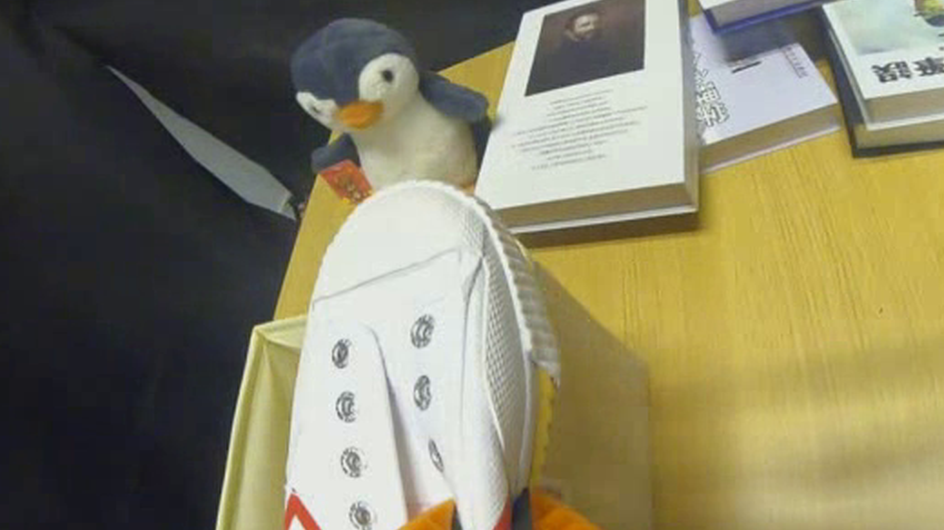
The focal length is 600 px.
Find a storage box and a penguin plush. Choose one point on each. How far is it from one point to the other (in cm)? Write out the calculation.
Storage box: at (598, 443), depth ≈ 26.5 cm
Penguin plush: at (413, 122), depth ≈ 47.5 cm
Difference in the image plane ≈ 25.9 cm
Depth difference = 47.5 - 26.5 = 21.0 cm
Distance = sqrt(difference in the image plane^2 + depth difference^2) = sqrt(25.9^2 + 21.0^2) = 33.3 cm
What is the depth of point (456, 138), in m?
0.498
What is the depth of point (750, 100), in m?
0.402
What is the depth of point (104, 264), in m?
0.791
